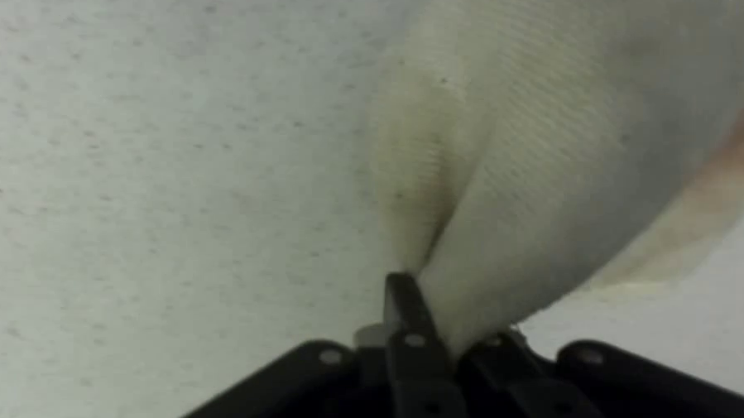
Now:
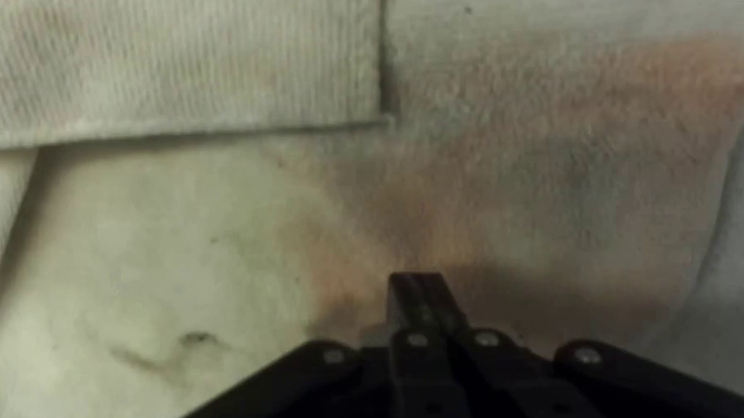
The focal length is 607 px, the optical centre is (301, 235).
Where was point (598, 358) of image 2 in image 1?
on the gripper
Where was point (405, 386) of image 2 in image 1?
on the gripper
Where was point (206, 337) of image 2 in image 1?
hidden
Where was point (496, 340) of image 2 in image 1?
on the gripper
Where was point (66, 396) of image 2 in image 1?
hidden
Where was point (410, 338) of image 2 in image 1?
on the gripper
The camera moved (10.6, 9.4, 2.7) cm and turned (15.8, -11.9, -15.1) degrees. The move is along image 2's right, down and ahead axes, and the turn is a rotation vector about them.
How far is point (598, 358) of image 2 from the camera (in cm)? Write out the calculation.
Match in image 1: it moves with the camera, so can't triangulate
Depth by eye: about 11.8 cm
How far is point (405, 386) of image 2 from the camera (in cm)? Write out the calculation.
Match in image 1: it moves with the camera, so can't triangulate
Depth by eye: about 10.4 cm
